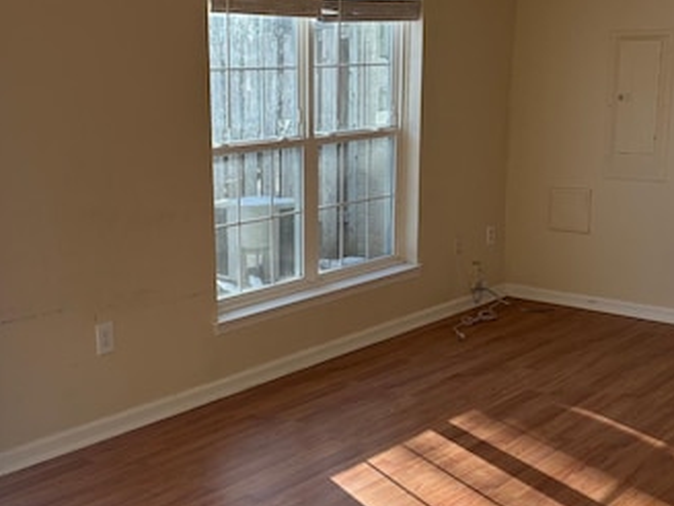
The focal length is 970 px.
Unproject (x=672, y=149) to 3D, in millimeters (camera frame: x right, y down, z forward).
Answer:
(1925, -593, 5805)

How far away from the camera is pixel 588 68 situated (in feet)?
19.9

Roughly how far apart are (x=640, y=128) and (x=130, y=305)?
3.35 meters

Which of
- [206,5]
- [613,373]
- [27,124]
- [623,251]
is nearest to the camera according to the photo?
[27,124]

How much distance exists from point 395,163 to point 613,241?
1.50 metres

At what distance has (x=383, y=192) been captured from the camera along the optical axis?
5.67 meters

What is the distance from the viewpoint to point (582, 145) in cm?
616

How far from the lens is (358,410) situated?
441 cm

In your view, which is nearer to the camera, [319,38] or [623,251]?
[319,38]

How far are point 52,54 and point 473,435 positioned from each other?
2.30 m

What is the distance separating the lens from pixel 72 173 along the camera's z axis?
3780mm

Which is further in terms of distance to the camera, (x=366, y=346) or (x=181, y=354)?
(x=366, y=346)

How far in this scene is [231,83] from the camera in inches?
178

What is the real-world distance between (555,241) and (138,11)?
3.40 metres

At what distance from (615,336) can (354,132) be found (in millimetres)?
1900

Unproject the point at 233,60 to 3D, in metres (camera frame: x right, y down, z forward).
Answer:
(-0.48, -0.89, 4.52)

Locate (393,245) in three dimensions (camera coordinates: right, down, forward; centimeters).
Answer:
(33, -4, 577)

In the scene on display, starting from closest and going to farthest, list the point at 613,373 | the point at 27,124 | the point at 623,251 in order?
the point at 27,124, the point at 613,373, the point at 623,251

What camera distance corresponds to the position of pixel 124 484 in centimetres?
357

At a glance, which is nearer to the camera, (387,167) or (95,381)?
(95,381)

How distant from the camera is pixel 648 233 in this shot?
5973 millimetres

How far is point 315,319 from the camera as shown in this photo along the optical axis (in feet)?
16.7

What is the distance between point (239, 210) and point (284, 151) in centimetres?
41
